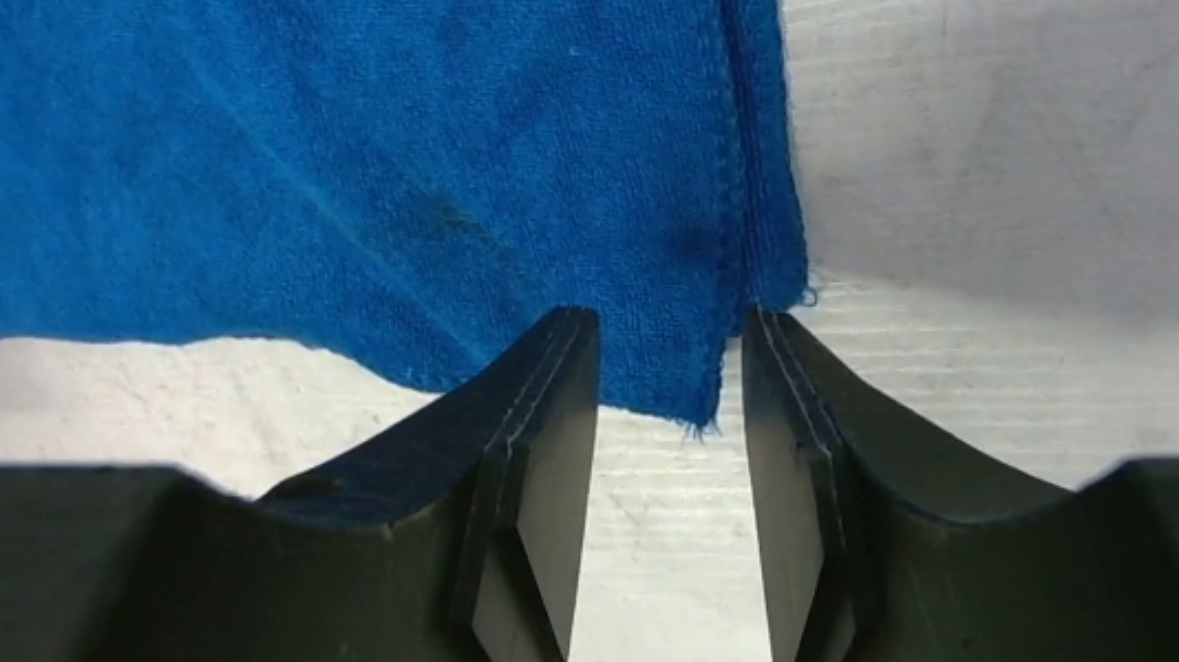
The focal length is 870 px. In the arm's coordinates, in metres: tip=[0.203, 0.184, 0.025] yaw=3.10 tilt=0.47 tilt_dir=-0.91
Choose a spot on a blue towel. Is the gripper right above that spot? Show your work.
Blue towel: at (374, 18)
Going straight down, the gripper lands at: (688, 257)
Offset right in the image ≈ -0.065 m
Offset up in the image ≈ 0.039 m
Image right, in the arm's axes = (cos(yaw), sin(yaw)) = (cos(3.10), sin(3.10)) = (-0.999, 0.042)
Image up, in the arm's axes = (-sin(yaw), cos(yaw)) = (-0.042, -0.999)
Move = offset right * image right + offset up * image up = -0.065 * (-0.999, 0.042) + 0.039 * (-0.042, -0.999) = (0.063, -0.042) m
Goal = tip + move = (0.203, 0.184) + (0.063, -0.042) = (0.266, 0.142) m
Length of the move = sqrt(0.063^2 + (-0.042)^2) = 0.076 m
Lined up (within 0.02 m)? 0.076 >= 0.02, so no
